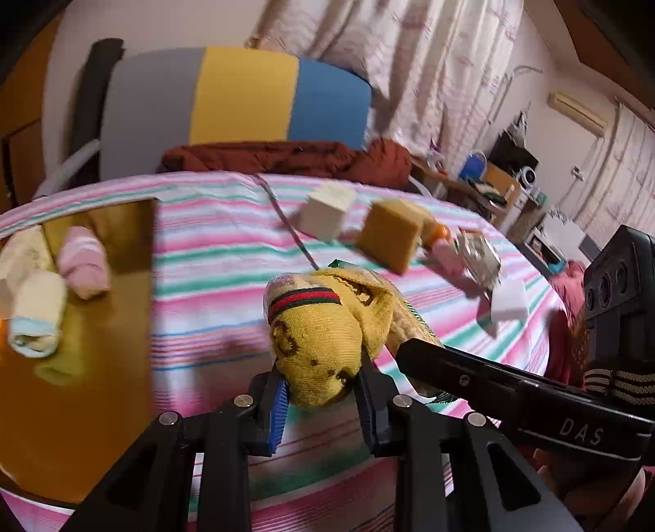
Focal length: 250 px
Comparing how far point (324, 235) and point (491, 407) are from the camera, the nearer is point (491, 407).
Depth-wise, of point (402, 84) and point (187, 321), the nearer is point (187, 321).
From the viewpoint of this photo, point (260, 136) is 80 cm away.
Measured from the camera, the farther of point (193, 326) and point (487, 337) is point (487, 337).
